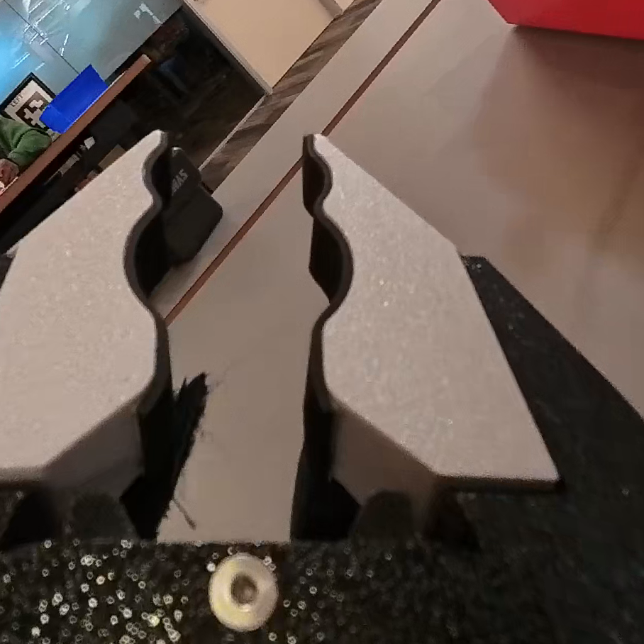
The camera sees the spot at (497, 205) at a depth of 29.6 centimeters.
The depth of the spot at (64, 409) is 6.9 centimeters.
Between the spot at (184, 170) and the spot at (242, 360), the one that comes first in depth is the spot at (242, 360).
The straight-line distance between the spot at (184, 170) and the spot at (129, 113) is 126.9 centimeters.
When the spot at (640, 57) and the spot at (207, 81) are compared by distance to the camera, the closer is the spot at (640, 57).
